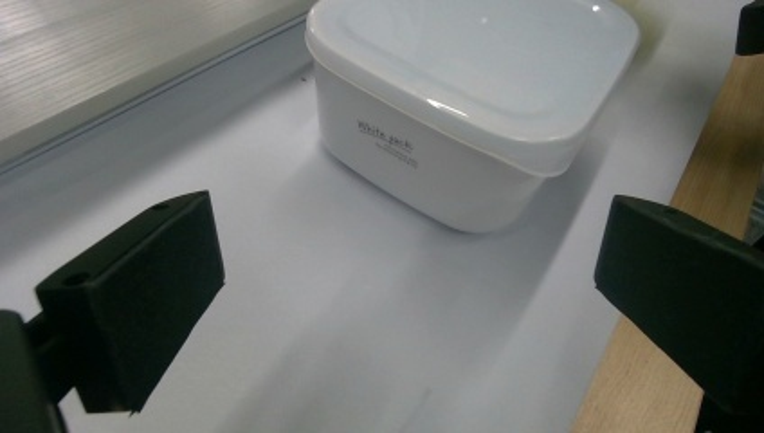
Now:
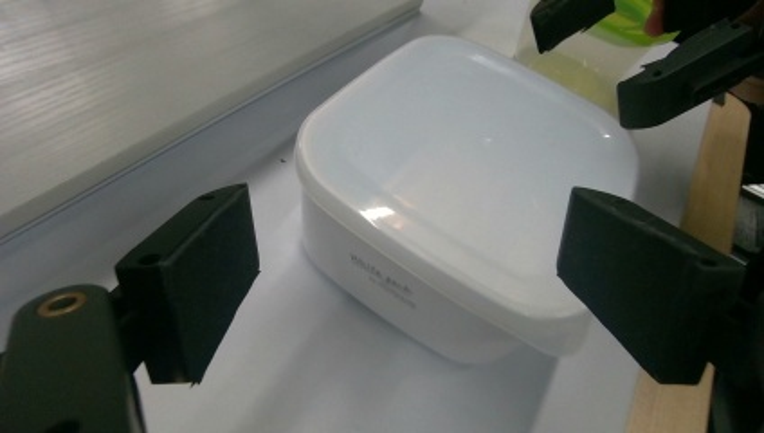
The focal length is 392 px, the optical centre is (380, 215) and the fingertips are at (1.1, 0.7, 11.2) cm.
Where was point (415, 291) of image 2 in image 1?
[414, 143]
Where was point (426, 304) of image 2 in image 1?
[425, 155]
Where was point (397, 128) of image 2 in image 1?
[396, 8]
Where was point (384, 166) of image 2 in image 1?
[383, 33]
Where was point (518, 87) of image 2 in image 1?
out of view
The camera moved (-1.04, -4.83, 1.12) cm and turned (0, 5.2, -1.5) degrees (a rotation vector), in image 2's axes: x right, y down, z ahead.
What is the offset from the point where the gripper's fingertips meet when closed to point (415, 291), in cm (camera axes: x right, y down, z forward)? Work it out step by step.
In image 1: (414, 143)
Lens distortion: small
Without the rotation = (414, 143) rotated by (0, -5.2, 1.5) degrees = (380, 144)
Shift in y = 144 - 291 = -147 px
Pixels from centre = 144 - 215 = -71 px
Depth = (focal length × move down - pixels from centre × move ahead) / shift = (392 × (-4.83) - (-71) × 1.12) / (-147) = (-1893.36 - (-79.52)) / (-147) = -1813.84 / (-147) = 12.3 cm
Right of the camera = (x - centre x) × depth / focal length = (415 - 380) × 12.3 / 392 = 1.1 cm
Down from the camera = (y - centre y) × depth / focal length = (291 - 215) × 12.3 / 392 = 2.4 cm
From the fingertips = (right, down, depth) - fingertips = (1.1, 2.4, 12.3) - (1.1, 0.7, 11.2) = (0.0, 1.7, 1.1) cm
Between the fingers? no
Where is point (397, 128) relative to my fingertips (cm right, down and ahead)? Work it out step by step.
In image 1: (396, 8)
Lens distortion: small
Without the rotation = (396, 8) rotated by (0, -5.2, 1.5) degrees = (366, 8)
Shift in y = 8 - 128 = -120 px
Pixels from centre = 8 - 215 = -207 px
Depth = (focal length × move down - pixels from centre × move ahead) / shift = (392 × (-4.83) - (-207) × 1.12) / (-120) = (-1893.36 - (-231.84)) / (-120) = -1661.52 / (-120) = 13.8 cm
Right of the camera = (x - centre x) × depth / focal length = (397 - 380) × 13.8 / 392 = 0.6 cm
Down from the camera = (y - centre y) × depth / focal length = (128 - 215) × 13.8 / 392 = -3.1 cm
From the fingertips = (right, down, depth) - fingertips = (0.6, -3.1, 13.8) - (1.1, 0.7, 11.2) = (-0.5, -3.8, 2.6) cm
Between the fingers? no
